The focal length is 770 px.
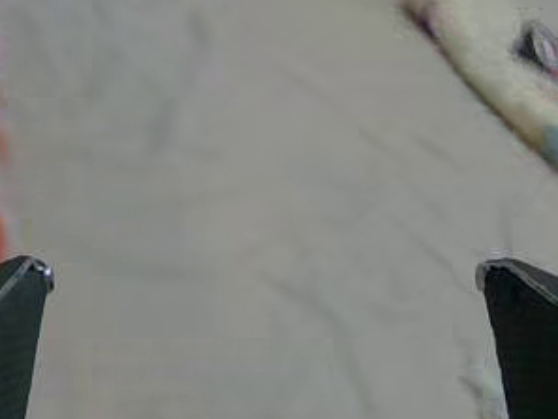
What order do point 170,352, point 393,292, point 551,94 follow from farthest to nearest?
1. point 551,94
2. point 393,292
3. point 170,352

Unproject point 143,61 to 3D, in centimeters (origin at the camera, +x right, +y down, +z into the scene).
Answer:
(-13.3, -14.6, 73.3)

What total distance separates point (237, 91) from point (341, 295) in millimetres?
269

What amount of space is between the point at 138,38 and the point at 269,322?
0.35 metres

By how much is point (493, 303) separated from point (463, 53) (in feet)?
3.88

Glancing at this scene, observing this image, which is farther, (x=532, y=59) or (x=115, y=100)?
(x=532, y=59)

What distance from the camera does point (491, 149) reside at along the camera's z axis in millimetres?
1075

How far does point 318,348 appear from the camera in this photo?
0.58 m

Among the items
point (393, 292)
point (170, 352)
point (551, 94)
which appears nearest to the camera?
point (170, 352)

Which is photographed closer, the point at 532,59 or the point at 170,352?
the point at 170,352

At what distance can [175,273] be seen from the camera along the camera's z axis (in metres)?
0.55

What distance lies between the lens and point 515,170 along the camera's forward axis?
107.8 cm

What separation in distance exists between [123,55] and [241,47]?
0.602 ft

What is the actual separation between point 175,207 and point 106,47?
20.8 centimetres

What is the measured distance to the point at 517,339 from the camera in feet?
0.35

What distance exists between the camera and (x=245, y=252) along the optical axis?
607 millimetres

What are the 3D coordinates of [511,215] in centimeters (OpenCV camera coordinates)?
(28.3, 0.6, 95.9)

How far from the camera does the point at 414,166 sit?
2.957ft

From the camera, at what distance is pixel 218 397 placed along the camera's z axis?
1.611ft

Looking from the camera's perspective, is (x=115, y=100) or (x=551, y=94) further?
(x=551, y=94)

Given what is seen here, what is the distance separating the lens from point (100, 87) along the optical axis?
65.8cm

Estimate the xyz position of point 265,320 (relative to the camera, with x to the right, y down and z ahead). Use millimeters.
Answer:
(-11, 81, 567)

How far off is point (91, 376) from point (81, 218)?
12.8 centimetres
